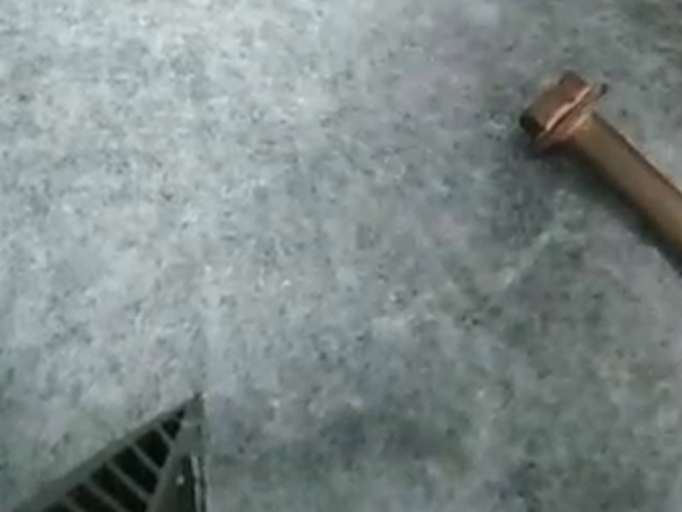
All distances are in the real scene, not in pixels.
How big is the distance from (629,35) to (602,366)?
3.51 inches

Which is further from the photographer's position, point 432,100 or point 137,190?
point 432,100

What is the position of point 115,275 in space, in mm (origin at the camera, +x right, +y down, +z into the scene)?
(-43, 4, 179)

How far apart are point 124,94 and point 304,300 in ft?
0.192

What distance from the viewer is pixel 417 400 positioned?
0.596 ft

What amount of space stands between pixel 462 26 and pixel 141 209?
0.298ft

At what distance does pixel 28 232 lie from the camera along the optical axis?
17.9 cm

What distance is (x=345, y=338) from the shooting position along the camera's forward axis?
18.4 cm

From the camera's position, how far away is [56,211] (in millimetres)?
183

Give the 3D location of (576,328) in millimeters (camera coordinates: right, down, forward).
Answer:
(47, 15, 197)

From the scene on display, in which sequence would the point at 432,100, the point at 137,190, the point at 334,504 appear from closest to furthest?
the point at 334,504
the point at 137,190
the point at 432,100

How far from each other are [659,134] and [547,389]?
0.073m

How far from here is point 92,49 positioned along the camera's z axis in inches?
7.97

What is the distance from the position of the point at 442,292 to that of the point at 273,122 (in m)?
0.051

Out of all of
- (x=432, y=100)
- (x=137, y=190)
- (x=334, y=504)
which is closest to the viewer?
(x=334, y=504)

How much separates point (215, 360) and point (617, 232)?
0.302 feet

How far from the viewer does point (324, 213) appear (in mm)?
197

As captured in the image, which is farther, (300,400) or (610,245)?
(610,245)

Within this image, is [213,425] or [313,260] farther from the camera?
[313,260]

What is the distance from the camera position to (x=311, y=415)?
0.176 m

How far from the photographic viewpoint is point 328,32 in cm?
21.9

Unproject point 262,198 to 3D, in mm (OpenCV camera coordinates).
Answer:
(-16, -12, 195)

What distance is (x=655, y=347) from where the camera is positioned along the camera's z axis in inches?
7.84
